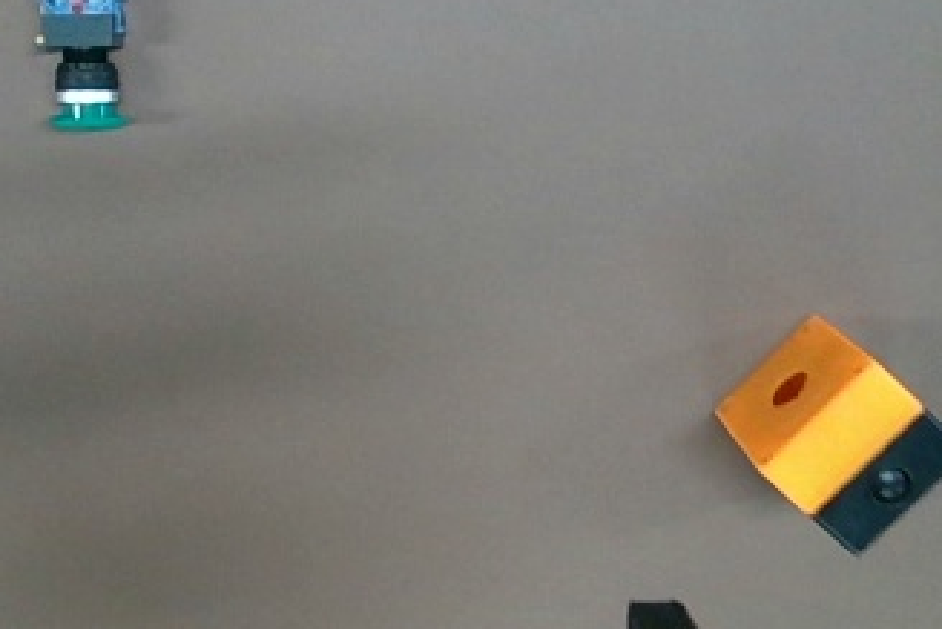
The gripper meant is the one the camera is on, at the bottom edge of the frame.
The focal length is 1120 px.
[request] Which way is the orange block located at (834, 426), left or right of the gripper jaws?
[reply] Right.
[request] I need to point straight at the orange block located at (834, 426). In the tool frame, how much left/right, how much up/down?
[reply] Right by 217 millimeters / down by 69 millimeters.
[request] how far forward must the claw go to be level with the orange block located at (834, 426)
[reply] 317 millimeters.
